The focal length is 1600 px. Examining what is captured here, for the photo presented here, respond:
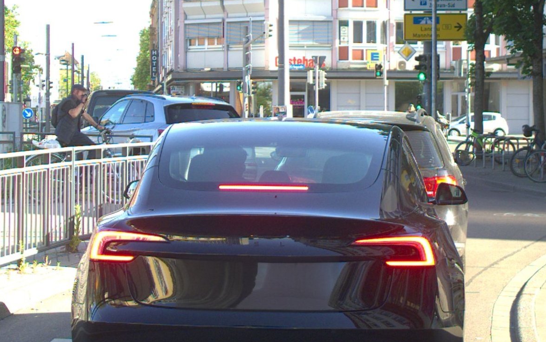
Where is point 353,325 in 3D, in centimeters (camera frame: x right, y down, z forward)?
(34, 64, 675)

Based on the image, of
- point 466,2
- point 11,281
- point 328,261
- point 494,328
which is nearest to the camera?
point 328,261

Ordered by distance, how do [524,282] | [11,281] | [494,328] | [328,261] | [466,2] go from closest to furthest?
[328,261], [494,328], [11,281], [524,282], [466,2]

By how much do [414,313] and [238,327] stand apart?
2.49 feet

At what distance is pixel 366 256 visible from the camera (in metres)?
6.78

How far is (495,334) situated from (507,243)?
7.04m

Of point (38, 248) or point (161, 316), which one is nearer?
point (161, 316)

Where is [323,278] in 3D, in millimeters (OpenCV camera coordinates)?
(214, 456, 6869)

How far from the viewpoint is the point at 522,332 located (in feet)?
35.9

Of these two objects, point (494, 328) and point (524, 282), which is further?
point (524, 282)

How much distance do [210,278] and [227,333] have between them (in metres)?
0.25

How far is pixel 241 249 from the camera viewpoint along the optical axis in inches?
274

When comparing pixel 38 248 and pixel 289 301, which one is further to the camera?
pixel 38 248

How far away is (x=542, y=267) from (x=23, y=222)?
5.14 meters

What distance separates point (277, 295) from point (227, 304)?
0.72 ft

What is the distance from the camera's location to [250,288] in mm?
6878

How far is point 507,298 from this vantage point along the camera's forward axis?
12.8 m

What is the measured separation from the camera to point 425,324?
22.6ft

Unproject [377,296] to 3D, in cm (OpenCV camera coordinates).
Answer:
(45, 53, 688)

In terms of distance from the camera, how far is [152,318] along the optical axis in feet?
22.9

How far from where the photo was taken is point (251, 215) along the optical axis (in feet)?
22.8

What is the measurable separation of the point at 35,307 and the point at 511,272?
5030mm

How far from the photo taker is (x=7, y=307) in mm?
10941
